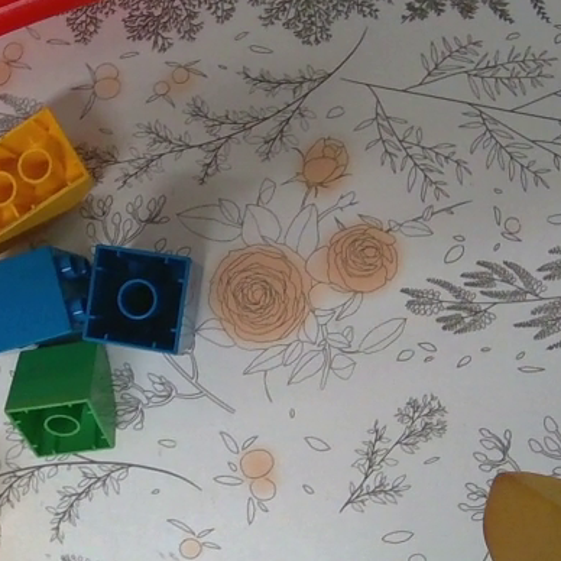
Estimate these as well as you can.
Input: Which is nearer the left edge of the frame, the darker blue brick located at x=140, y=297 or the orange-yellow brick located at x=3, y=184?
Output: the orange-yellow brick
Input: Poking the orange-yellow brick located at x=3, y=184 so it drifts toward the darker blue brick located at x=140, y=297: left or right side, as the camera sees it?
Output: left
